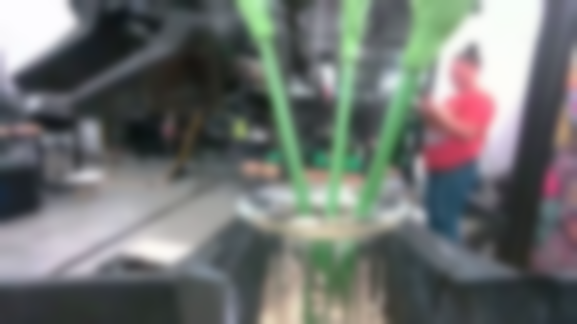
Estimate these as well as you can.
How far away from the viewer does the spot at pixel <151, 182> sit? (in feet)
Approximately 13.2 feet.
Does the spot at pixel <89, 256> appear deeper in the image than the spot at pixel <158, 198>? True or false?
False
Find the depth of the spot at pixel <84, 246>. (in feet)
Looks like 7.4 feet.
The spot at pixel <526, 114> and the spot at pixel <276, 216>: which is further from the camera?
The spot at pixel <526, 114> is deeper.
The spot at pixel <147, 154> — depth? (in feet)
About 16.2 feet.
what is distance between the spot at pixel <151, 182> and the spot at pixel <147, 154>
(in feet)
Around 3.7 feet.
